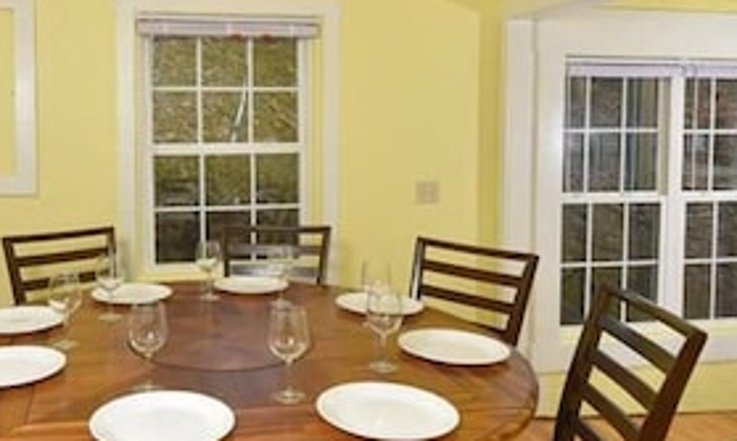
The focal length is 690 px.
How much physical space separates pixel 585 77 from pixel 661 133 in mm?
531

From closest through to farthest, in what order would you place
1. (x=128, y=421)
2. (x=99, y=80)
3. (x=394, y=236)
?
(x=128, y=421), (x=99, y=80), (x=394, y=236)

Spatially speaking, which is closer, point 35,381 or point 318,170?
point 35,381

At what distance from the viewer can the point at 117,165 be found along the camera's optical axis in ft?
9.89

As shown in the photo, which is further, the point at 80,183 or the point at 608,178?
the point at 608,178

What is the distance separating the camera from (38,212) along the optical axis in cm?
290

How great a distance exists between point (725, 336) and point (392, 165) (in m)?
1.93

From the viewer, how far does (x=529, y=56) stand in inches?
140

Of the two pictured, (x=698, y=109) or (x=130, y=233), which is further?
(x=698, y=109)

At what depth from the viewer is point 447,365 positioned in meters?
1.75

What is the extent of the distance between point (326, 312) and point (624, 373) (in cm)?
81

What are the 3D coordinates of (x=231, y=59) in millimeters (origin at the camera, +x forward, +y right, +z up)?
(3277, -679, 778)

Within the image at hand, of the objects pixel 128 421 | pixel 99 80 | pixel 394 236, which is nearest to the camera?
pixel 128 421

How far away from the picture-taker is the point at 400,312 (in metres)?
1.98

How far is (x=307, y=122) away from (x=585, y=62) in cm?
141

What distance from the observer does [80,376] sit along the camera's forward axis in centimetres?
148

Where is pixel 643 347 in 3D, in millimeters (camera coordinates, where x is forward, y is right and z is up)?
(1740, 591, -285)

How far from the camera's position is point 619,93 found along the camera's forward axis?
12.8 ft

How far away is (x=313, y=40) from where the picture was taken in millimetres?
3350

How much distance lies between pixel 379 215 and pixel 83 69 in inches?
61.6

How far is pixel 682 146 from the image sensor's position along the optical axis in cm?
401

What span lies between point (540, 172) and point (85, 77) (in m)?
2.21

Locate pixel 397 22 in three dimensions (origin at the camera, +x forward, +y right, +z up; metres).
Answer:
(3.47, 0.11, 0.96)
